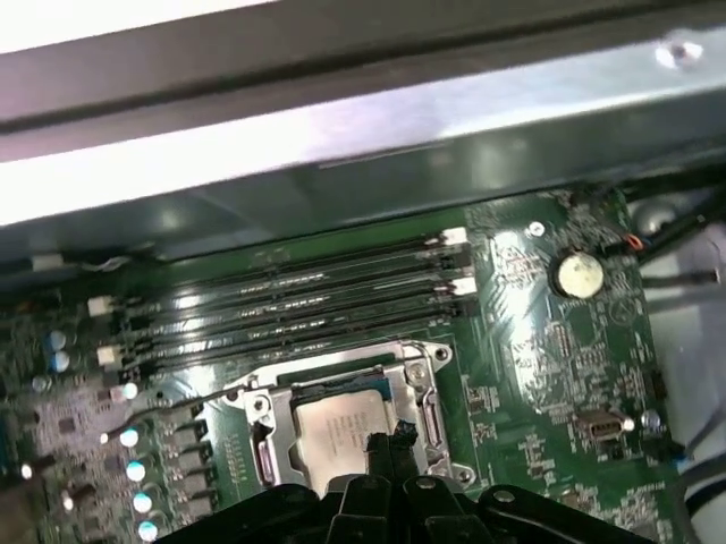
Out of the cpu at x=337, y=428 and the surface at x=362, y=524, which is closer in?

the surface at x=362, y=524

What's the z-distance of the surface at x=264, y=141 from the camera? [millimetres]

about 51 millimetres

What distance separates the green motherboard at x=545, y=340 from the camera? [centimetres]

about 20.3 centimetres

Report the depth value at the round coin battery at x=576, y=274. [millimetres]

about 197 millimetres

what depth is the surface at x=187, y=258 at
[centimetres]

about 19.4 centimetres

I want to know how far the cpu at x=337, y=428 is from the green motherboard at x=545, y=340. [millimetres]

about 101 millimetres

